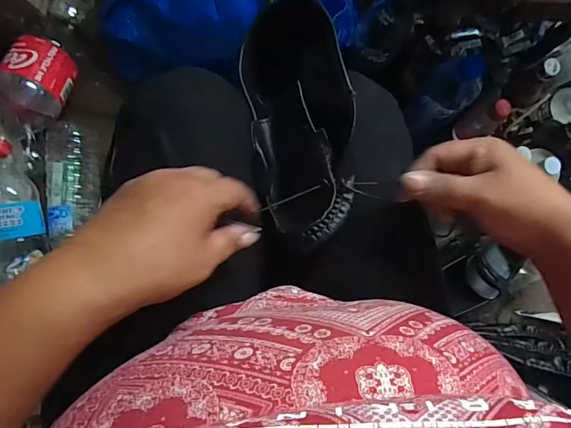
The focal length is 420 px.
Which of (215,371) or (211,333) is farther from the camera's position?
(211,333)

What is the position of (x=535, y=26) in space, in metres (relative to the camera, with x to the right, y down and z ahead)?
(0.482, -0.360, 0.801)

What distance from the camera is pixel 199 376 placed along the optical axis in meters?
0.216

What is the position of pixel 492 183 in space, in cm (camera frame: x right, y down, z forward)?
(14.5, -2.1, 28.7)

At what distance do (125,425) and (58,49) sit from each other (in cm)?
65.6

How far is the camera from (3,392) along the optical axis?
21.3cm

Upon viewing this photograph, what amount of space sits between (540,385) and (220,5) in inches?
25.74

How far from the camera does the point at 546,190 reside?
0.911 ft

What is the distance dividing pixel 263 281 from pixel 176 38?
0.428 metres

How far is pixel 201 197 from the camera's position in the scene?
271 millimetres

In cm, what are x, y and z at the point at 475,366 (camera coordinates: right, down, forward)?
(11.1, 8.9, 23.4)

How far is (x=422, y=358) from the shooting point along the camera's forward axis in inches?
8.78

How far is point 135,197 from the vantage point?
260mm

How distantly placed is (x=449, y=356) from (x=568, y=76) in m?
0.765

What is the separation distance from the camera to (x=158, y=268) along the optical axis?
0.799 feet

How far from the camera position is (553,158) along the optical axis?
68.4 cm

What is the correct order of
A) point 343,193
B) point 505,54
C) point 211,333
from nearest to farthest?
point 211,333 → point 343,193 → point 505,54

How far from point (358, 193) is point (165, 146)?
155mm

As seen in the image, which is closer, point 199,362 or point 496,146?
point 199,362

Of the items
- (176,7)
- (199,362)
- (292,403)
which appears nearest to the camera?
(292,403)

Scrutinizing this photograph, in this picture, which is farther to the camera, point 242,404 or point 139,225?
point 139,225

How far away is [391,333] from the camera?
0.236 metres
